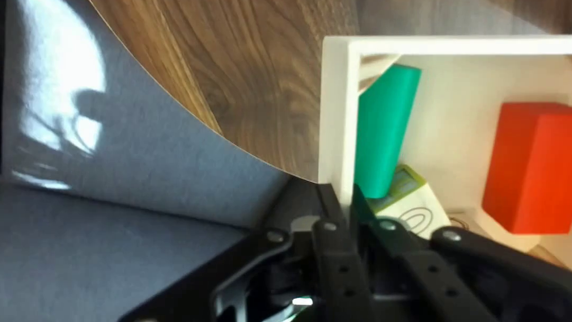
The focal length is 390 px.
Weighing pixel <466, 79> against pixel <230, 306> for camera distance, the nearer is pixel <230, 306>.
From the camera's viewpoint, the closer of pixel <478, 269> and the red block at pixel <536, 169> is pixel <478, 269>.
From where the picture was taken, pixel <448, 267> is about 10.1 centimetres away.
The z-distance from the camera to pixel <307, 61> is 32.8 centimetres.
